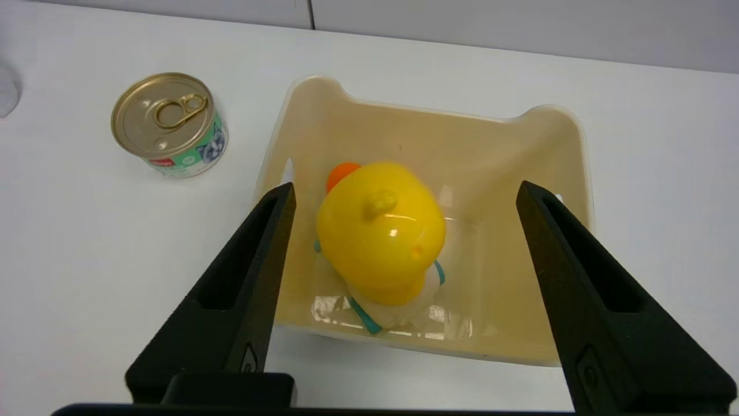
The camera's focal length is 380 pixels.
Query: Tell me which of pixel (361, 182) and pixel (667, 351) is more distant from the lens.
A: pixel (667, 351) B: pixel (361, 182)
Result: B
Query: What's the depth of pixel (236, 36) in this frame?
A: 490 millimeters B: 330 millimeters
Result: B
Query: Distance of pixel (42, 326) from the lens?
A: 388 millimeters B: 238 millimeters
Result: B
Query: Report the depth value at pixel (340, 202).
A: 69 millimeters B: 147 millimeters
Result: B
Query: Let me know the depth of pixel (181, 125).
A: 256 millimeters B: 147 millimeters
Result: A
